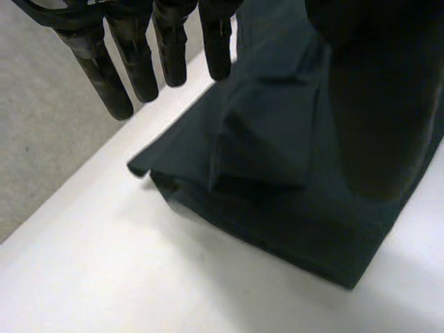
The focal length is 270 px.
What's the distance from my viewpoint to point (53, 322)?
25.9 centimetres
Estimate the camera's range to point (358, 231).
16.2 centimetres
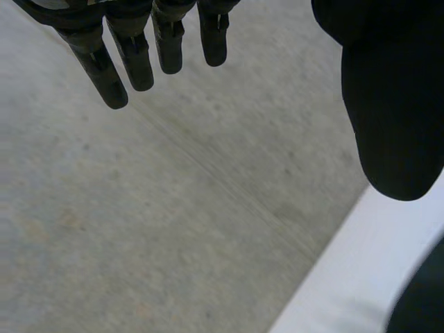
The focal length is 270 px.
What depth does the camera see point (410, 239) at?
32.9 centimetres
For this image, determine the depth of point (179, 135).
56.5 centimetres
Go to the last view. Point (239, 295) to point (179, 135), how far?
33.1 centimetres
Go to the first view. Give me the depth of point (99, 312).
23.4 centimetres
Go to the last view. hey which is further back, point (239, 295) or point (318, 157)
point (318, 157)
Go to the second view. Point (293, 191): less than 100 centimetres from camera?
yes
